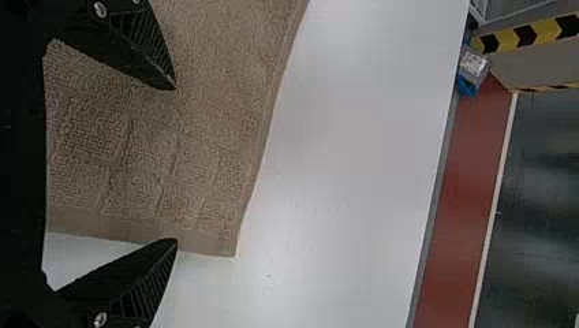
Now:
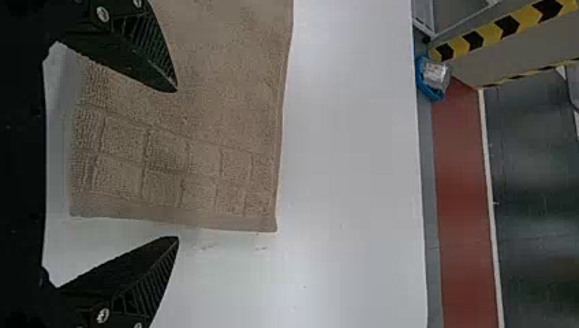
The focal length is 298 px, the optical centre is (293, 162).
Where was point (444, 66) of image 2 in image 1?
[484, 59]
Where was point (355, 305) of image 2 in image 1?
[328, 304]
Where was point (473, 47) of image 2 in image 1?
[522, 43]
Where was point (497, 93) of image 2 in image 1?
[532, 100]
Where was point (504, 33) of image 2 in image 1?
[562, 34]
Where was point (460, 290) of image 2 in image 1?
[441, 288]
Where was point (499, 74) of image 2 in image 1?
[541, 79]
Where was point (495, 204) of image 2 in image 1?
[497, 213]
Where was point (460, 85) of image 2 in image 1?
[495, 83]
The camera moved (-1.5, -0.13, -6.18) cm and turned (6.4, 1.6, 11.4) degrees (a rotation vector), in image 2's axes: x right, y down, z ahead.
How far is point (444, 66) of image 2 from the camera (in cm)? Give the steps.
Match in image 1: (484, 59)
Lens distortion: small
With the camera's turn undone = (484, 59) rotated by (-6.4, -1.6, -11.4) degrees = (446, 64)
Shift in x = 446 - 444 = 2 px, too small to triangulate
Depth by eye ≈ 197.8 cm
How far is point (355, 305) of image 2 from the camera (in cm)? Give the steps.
Match in image 1: (328, 304)
Lens distortion: small
With the camera's turn undone = (328, 304) rotated by (-6.4, -1.6, -11.4) degrees = (354, 337)
Shift in y = 337 - 305 = 32 px
Pixels from centre = 337 - 162 = 175 px
Depth = (focal length · move down - pixels from centre · move ahead) / shift = (298 · (-0.13) - 175 · (-6.18)) / 32 = (-38.74 - (-1081.5)) / 32 = 1042.76 / 32 = 32.6 cm
